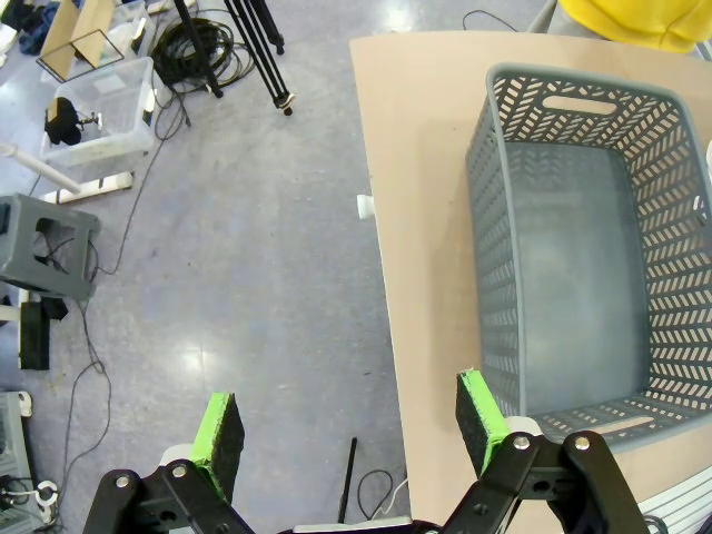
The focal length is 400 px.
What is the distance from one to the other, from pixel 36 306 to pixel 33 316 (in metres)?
0.042

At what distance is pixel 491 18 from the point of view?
55.46 inches

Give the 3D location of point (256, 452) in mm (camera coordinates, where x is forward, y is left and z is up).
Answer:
(1188, 319, -591)

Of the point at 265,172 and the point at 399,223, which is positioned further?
the point at 265,172

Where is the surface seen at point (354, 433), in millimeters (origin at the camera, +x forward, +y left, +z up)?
(1185, 1, -509)

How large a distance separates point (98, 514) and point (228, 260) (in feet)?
4.175

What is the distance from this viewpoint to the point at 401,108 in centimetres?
40.7

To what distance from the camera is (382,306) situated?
1242 millimetres

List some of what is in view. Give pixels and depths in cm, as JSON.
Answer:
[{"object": "grey basket", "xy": [579, 278], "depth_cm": 36.8}]

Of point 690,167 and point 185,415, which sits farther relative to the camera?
point 185,415

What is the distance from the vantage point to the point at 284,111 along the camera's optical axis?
133.2 centimetres

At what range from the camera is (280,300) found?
126.0 centimetres

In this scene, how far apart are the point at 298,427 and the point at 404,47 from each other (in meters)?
1.110

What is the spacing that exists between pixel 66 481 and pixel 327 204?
1551 mm

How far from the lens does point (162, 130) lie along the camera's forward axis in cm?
138.5

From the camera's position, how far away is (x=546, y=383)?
35.5 centimetres

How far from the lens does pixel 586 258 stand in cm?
37.0

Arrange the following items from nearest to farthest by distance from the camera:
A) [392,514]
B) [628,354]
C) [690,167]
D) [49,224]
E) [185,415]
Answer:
[690,167], [628,354], [392,514], [185,415], [49,224]
